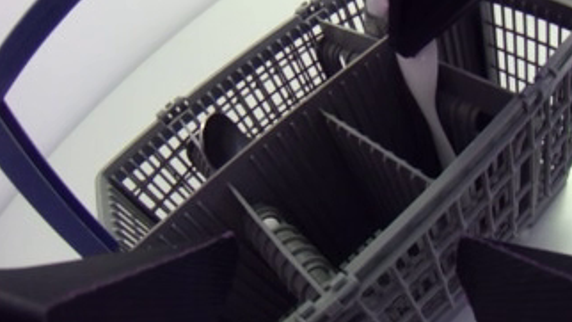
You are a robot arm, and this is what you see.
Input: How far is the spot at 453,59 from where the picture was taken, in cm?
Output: Roughly 21.0 cm from the viewpoint.
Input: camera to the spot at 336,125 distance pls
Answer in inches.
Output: The spot at 336,125 sits about 6.9 in away.
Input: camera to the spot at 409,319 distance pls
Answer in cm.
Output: It's roughly 15.5 cm from the lens.
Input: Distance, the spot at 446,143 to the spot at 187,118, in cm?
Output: Straight line: 14.5 cm.
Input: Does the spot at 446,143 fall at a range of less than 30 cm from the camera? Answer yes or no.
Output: Yes
